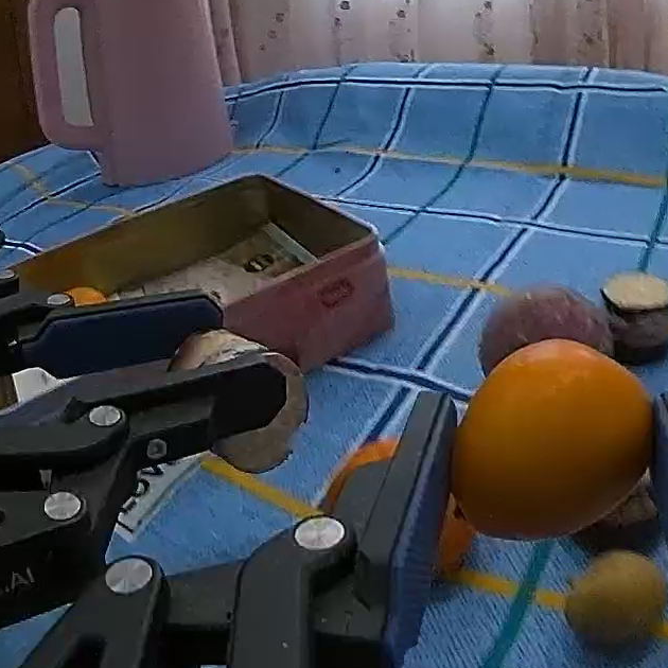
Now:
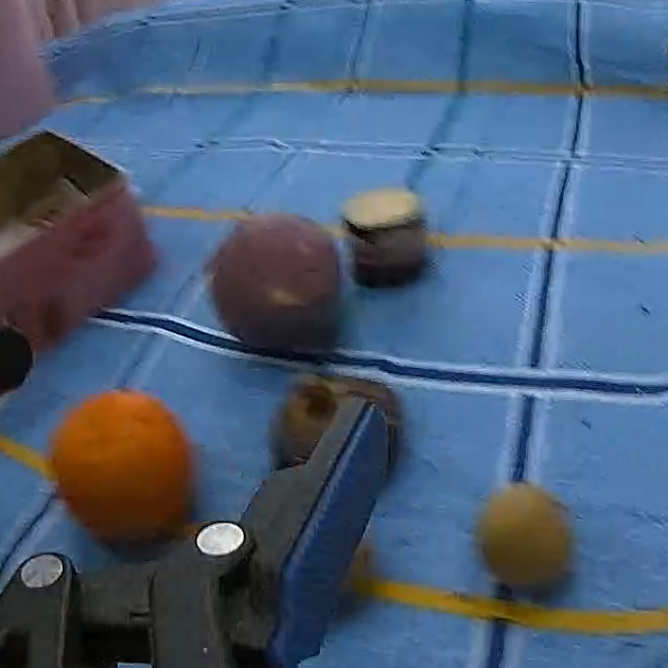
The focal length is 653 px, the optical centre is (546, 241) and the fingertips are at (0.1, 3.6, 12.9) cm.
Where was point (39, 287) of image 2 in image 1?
[279, 331]
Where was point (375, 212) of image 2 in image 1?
[636, 295]
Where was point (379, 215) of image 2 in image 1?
[639, 298]
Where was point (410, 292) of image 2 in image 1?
[660, 369]
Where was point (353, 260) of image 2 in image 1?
[611, 336]
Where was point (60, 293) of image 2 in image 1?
[300, 338]
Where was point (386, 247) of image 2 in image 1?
[642, 327]
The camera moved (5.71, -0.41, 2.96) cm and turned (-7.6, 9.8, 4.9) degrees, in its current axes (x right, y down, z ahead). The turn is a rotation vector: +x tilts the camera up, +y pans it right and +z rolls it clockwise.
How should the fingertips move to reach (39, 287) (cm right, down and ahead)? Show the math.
In image 1: (279, 331)
Lens distortion: too large to triangulate
Depth ≈ 21.1 cm
Right of the camera ≈ -21.2 cm
Down from the camera ≈ 1.9 cm
Offset = (right, down, depth) − fingertips = (-21.2, 1.9, 21.1) − (0.1, 3.6, 12.9) = (-21.3, -1.7, 8.2) cm
Between the fingers? no
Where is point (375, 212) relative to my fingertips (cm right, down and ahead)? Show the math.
In image 1: (636, 295)
Lens distortion: small
With the camera's turn undone = (636, 295) rotated by (7.6, -9.8, -4.9) degrees = (524, 205)
Shift in x = 524 − 375 = 149 px
Pixels from centre = 524 − 546 = -22 px
Depth = (focal length × move right − pixels from centre × move ahead) / shift = (653 × 5.71 − (-22) × 2.96) / 149 = (3728.63 − (-65.12)) / 149 = 3793.75 / 149 = 25.5 cm
Right of the camera = (x − centre x) × depth / focal length = (375 − 546) × 25.5 / 653 = -6.7 cm
Down from the camera = (y − centre y) × depth / focal length = (212 − 241) × 25.5 / 653 = -1.1 cm
Offset = (right, down, depth) − fingertips = (-6.7, -1.1, 25.5) − (0.1, 3.6, 12.9) = (-6.8, -4.7, 12.6) cm
Between the fingers? no
